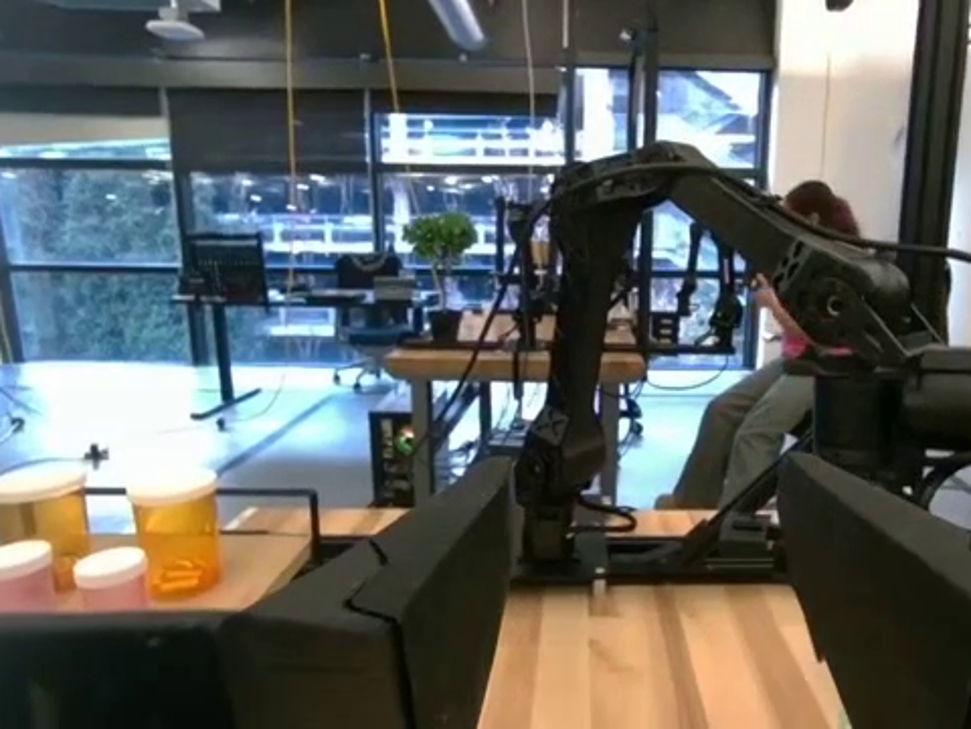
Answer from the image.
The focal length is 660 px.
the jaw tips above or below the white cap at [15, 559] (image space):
above
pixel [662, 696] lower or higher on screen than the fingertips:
lower
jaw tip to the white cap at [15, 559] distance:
33.5 cm
